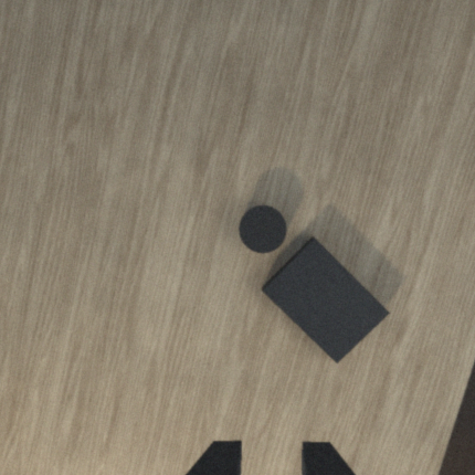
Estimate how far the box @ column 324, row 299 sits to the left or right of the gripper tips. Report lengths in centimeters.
right: 5 centimeters

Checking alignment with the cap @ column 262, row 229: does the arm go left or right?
left

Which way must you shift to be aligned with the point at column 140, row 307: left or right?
left

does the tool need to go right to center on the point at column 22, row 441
no

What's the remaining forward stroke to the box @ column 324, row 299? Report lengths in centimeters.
roughly 28 centimeters

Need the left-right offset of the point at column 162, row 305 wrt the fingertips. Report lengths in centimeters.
left: 10 centimeters

